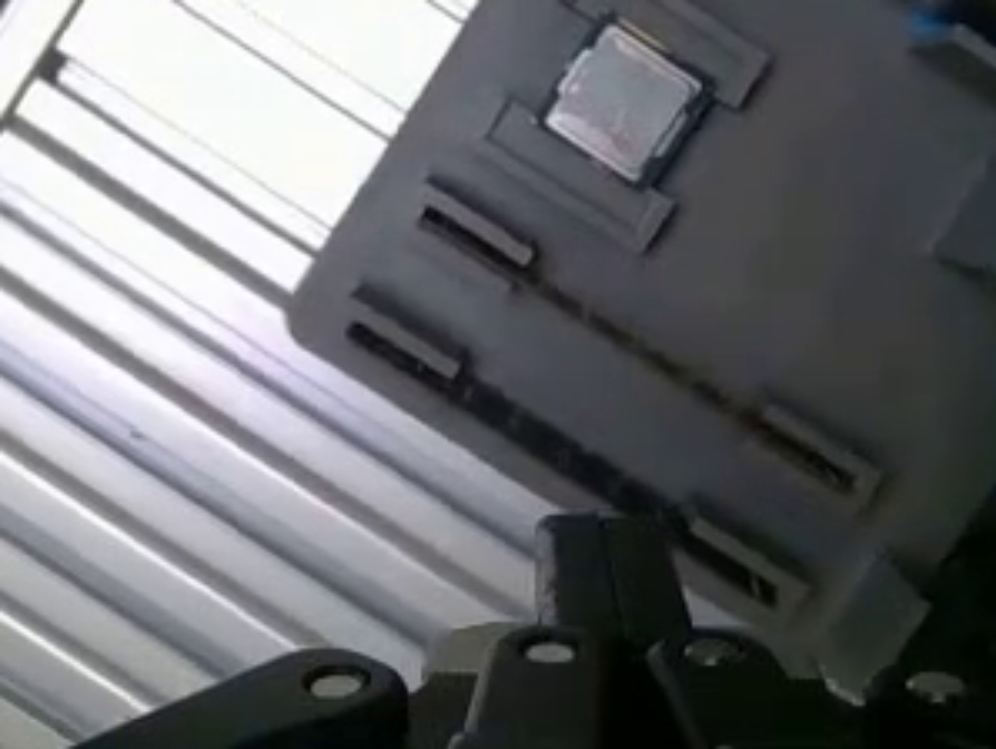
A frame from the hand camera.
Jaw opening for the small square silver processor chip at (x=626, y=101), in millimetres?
~34 millimetres
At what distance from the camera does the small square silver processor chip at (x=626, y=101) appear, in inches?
~13.9 inches
